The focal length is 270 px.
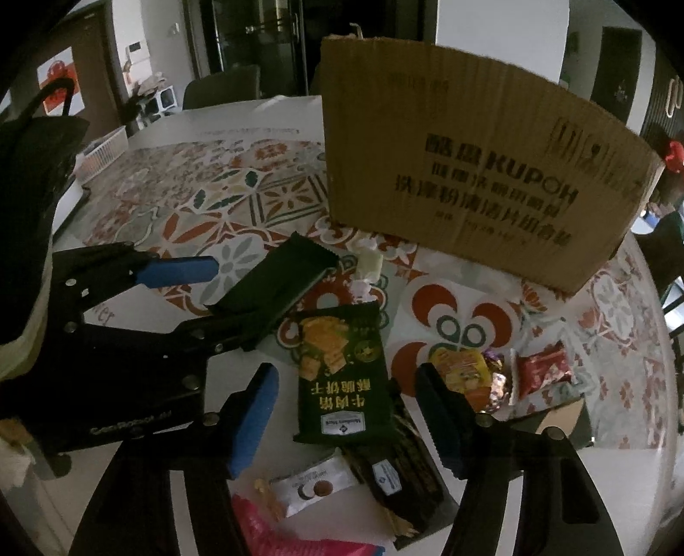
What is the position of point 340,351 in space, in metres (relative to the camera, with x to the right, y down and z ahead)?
(-0.001, 0.039, 0.139)

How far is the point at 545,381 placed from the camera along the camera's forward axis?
4.56 inches

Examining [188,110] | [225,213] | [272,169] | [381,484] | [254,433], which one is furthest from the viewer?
[188,110]

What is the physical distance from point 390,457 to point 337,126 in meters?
0.189

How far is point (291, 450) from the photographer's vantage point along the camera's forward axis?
11.8 centimetres

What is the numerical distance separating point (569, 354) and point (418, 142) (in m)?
0.185

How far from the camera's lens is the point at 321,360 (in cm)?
13.5

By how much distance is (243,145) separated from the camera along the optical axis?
0.364 m

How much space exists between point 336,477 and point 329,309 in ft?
0.333

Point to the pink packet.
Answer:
[274, 539]

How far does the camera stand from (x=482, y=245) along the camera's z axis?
17.7cm

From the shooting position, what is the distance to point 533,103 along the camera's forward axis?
0.087 meters

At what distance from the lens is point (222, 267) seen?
202 mm

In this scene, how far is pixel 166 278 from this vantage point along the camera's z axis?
14.2cm

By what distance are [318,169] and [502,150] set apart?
0.708ft

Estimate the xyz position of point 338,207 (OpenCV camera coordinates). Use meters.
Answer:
(-0.003, -0.056, 0.205)

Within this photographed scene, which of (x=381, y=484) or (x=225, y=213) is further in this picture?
(x=225, y=213)

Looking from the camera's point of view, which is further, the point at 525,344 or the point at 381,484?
the point at 525,344
